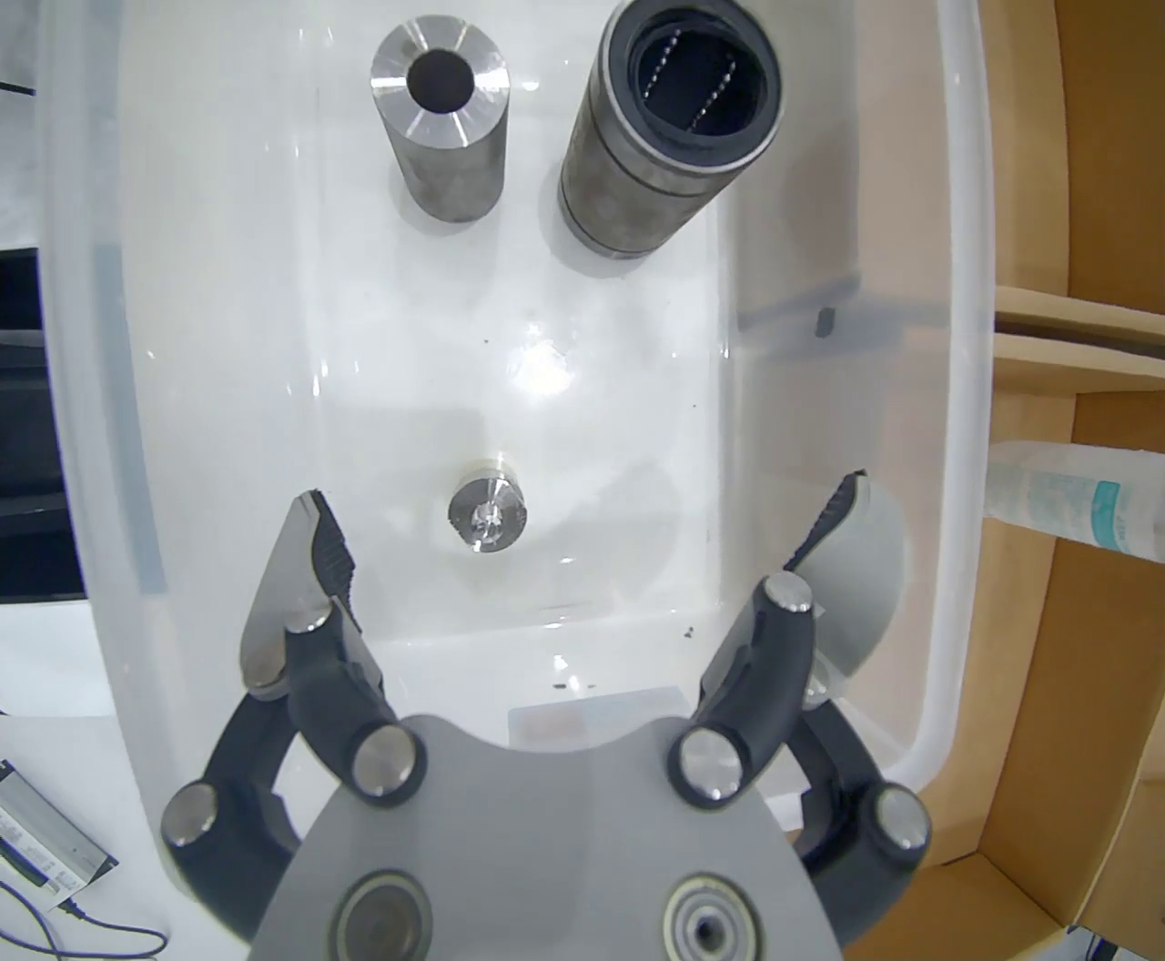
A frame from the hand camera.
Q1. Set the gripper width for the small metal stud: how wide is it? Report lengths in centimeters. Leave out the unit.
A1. 2.4

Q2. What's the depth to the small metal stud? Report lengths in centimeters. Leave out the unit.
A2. 13.5

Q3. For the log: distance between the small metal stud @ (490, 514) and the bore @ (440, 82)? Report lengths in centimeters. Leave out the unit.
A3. 12.7

